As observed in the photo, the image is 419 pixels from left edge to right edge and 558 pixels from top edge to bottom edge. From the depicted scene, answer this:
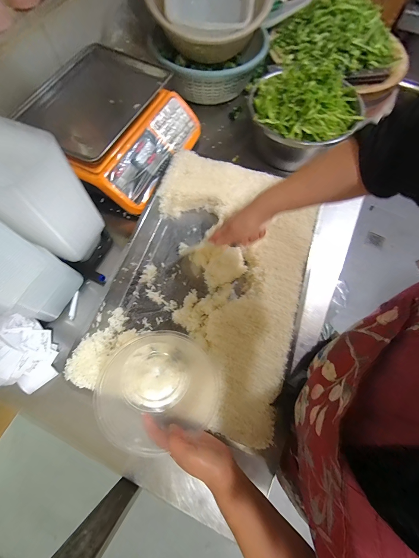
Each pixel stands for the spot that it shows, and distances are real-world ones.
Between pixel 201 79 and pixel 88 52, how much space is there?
289 mm

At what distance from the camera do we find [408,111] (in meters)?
0.27

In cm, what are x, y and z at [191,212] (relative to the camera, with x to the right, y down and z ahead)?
(-4.7, -16.6, 63.0)

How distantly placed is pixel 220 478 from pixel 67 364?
0.31m

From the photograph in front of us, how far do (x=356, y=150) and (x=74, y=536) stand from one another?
549 millimetres

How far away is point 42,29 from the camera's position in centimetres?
57.5

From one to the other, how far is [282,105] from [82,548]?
82.6 centimetres

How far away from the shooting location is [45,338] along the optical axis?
0.47m

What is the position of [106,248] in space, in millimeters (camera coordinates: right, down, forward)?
(-247, -70, 591)

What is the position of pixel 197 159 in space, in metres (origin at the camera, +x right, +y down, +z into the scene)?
(-0.030, -0.298, 0.628)

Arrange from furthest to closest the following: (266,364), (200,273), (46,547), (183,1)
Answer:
1. (46,547)
2. (183,1)
3. (200,273)
4. (266,364)

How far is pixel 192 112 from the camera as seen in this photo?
69.1 cm

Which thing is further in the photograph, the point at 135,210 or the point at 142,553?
the point at 142,553

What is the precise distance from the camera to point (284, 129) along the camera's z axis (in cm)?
58.3

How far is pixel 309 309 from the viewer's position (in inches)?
20.88

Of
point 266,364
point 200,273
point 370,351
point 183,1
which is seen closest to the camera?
point 370,351

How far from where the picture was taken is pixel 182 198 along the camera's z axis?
0.60m

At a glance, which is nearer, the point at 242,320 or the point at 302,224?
the point at 242,320

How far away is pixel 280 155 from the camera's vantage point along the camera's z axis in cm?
66.8

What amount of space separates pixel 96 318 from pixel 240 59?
911 millimetres

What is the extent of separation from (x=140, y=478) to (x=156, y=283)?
0.37m

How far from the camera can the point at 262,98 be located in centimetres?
61.2

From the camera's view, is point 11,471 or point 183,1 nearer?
point 183,1
